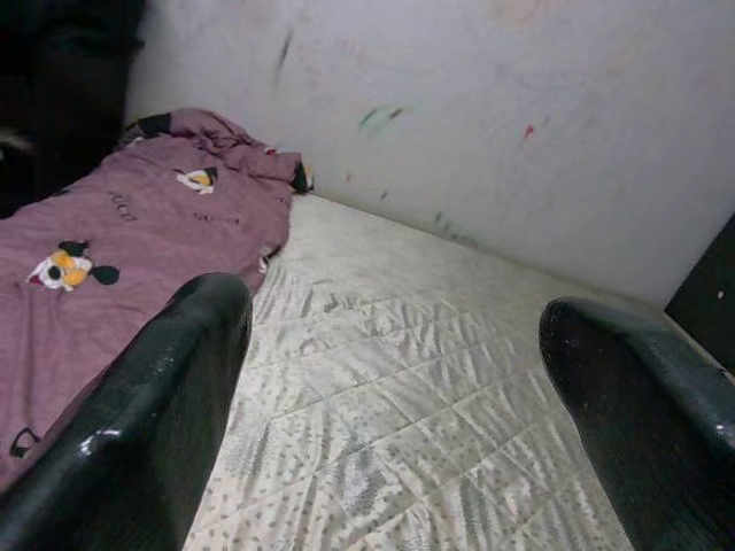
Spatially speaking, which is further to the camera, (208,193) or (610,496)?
(208,193)

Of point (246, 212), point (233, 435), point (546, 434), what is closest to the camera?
point (233, 435)

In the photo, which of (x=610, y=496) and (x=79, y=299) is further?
(x=79, y=299)

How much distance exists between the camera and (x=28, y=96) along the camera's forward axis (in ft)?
3.15

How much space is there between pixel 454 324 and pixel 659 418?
0.93 m

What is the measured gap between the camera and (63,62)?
39.17 inches

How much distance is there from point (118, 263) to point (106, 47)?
1.787 feet

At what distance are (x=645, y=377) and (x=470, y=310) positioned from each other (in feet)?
3.32

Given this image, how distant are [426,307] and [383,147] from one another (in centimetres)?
56.1

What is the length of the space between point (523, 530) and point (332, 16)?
1.20 m

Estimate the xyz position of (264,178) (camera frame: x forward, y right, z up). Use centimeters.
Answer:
(122.8, -28.1, 25.0)

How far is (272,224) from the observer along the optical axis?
40.56 inches

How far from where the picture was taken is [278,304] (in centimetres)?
82.8

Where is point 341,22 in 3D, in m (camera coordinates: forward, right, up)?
(1.207, -0.077, 0.653)

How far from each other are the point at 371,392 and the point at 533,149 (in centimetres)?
95.0

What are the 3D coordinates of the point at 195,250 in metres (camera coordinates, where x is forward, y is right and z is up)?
(0.840, -0.317, 0.040)

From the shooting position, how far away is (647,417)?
0.07 m

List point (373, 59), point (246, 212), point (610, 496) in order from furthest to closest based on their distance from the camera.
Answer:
1. point (373, 59)
2. point (246, 212)
3. point (610, 496)

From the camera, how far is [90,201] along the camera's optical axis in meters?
0.86

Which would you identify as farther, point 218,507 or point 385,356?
point 385,356

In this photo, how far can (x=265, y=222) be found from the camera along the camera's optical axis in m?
1.03

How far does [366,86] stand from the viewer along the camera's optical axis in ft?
4.18

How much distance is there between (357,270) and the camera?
1047 millimetres
